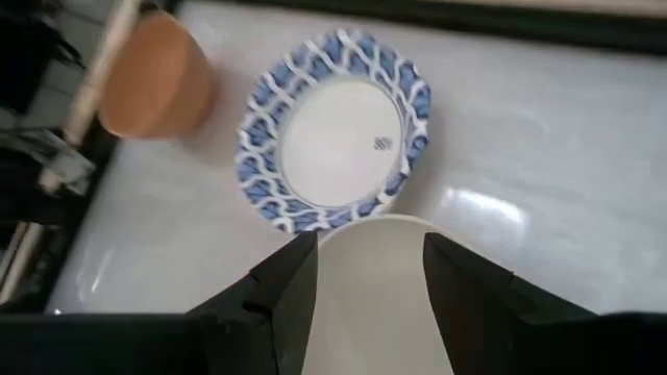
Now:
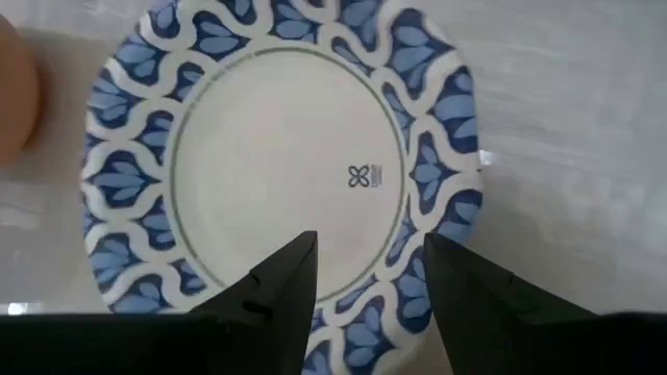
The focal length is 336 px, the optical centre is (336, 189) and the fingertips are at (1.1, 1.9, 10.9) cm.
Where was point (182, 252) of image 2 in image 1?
[279, 176]
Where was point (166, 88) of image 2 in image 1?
[290, 91]
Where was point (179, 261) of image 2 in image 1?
[277, 179]
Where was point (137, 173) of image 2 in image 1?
[265, 131]
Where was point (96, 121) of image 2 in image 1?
[254, 101]
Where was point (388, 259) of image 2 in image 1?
[387, 190]
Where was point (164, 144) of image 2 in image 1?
[282, 120]
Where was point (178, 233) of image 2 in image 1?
[279, 167]
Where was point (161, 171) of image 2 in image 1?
[277, 134]
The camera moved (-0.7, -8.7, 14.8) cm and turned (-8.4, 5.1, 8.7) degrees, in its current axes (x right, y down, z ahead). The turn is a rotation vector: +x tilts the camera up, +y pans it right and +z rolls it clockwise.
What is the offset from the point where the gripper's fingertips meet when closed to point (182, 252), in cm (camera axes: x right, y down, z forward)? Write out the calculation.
Same point in image 1: (279, 176)
Lens distortion: small
Corrected for the turn = (279, 176) rotated by (8.4, -5.1, -8.7) degrees = (241, 137)
Parallax in y = 137 - 252 = -115 px
Pixels from centre = 137 - 189 = -52 px
Depth = (focal length · move down - pixels from centre · move ahead) / parallax = (336 · (-8.7) - (-52) · 14.8) / (-115) = (-2923.2 - (-769.6)) / (-115) = -2153.6 / (-115) = 18.7 cm
Right of the camera = (x - centre x) · depth / focal length = (182 - 336) · 18.7 / 336 = -8.6 cm
Down from the camera = (y - centre y) · depth / focal length = (252 - 189) · 18.7 / 336 = 3.5 cm
From the fingertips = (right, down, depth) - fingertips = (-8.6, 3.5, 18.7) - (1.1, 1.9, 10.9) = (-9.7, 1.6, 7.8) cm
Between the fingers? no
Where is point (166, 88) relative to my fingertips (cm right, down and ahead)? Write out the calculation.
Same point in image 1: (290, 91)
Lens distortion: small
Corrected for the turn = (290, 91) rotated by (8.4, -5.1, -8.7) degrees = (236, 44)
Parallax in x = 236 - 166 = 70 px
Pixels from centre = 236 - 336 = -100 px
Depth = (focal length · move right - pixels from centre · move ahead) / parallax = (336 · (-0.7) - (-100) · 14.8) / 70 = (-235.2 - (-1480)) / 70 = 1244.8 / 70 = 17.8 cm
Right of the camera ≈ -9.2 cm
Down from the camera ≈ -5.4 cm
From the fingertips = (right, down, depth) - fingertips = (-9.2, -5.4, 17.8) - (1.1, 1.9, 10.9) = (-10.3, -7.3, 6.9) cm
Between the fingers? no
